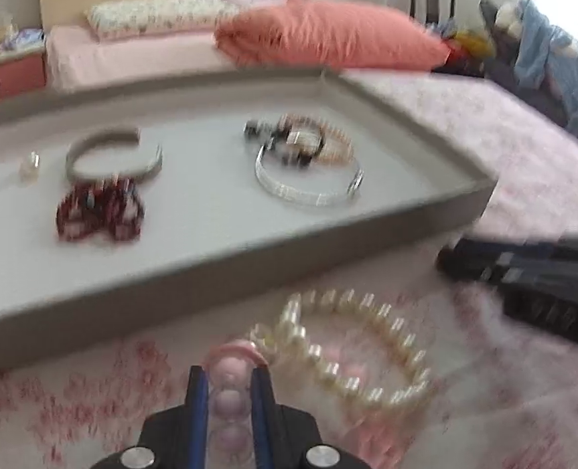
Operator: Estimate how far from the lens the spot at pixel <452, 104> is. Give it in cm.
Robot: approximately 46.6 centimetres
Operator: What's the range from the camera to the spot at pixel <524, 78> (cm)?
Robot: approximately 163.8 centimetres
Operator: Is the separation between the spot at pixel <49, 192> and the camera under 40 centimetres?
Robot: yes
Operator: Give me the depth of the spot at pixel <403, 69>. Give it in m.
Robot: approximately 1.303 metres
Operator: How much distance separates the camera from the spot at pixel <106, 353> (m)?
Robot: approximately 0.147 metres
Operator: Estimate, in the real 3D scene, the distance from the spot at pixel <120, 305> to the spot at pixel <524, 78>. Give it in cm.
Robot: approximately 207.8 centimetres
